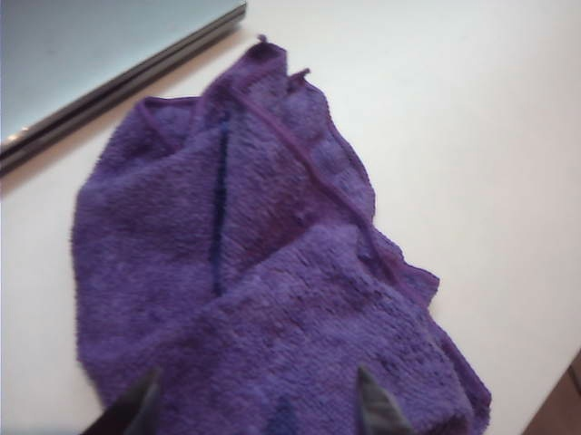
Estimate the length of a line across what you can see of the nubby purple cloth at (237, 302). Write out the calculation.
Actual size: about 13.4 cm
Opposite edges: (91, 376), (379, 232)
Size in the image = sqrt((379 - 91)^2 + (376 - 232)^2) = 322 px
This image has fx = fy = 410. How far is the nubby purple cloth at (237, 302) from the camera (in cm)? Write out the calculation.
Distance from the camera = focal length * actual size / size in the image = 410 * 13.4 / 322 = 17.1 cm
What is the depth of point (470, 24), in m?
0.352
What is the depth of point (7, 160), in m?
0.199
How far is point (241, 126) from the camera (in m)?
0.182
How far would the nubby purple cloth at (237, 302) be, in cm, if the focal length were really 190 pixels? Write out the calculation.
Distance from the camera = focal length * actual size / size in the image = 190 * 13.4 / 322 = 7.9 cm
